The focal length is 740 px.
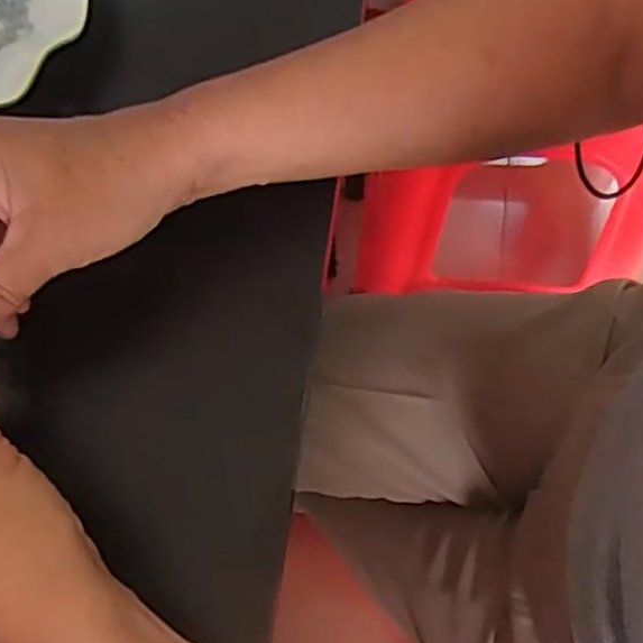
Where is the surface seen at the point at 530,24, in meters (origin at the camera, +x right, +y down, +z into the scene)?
(0.089, -0.124, 0.330)

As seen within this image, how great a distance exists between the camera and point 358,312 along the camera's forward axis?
49.9cm

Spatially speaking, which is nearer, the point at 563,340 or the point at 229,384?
the point at 229,384

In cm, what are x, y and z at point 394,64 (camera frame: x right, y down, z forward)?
(3.1, -10.7, 32.8)

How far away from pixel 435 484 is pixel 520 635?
4.06 inches

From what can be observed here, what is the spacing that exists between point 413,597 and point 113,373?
9.19 inches

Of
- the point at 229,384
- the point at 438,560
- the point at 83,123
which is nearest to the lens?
the point at 83,123

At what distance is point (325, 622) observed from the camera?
3.301ft

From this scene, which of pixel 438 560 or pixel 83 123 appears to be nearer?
pixel 83 123

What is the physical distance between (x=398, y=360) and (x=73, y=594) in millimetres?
274

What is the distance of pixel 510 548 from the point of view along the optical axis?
438mm

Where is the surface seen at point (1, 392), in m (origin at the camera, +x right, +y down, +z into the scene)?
(-0.146, 0.034, 0.340)

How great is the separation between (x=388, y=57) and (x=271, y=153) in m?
0.064

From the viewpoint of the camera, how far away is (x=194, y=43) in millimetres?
526

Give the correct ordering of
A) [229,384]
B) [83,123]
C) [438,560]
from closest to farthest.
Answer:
[83,123] → [229,384] → [438,560]

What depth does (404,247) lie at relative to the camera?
3.381 feet

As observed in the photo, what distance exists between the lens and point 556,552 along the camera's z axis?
0.378 metres

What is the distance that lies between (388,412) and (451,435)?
4.3 cm

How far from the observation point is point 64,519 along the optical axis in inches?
10.03

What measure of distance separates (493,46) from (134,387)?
0.228 meters

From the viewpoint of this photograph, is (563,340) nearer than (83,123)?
No

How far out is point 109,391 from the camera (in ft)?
1.194

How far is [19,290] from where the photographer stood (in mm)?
295
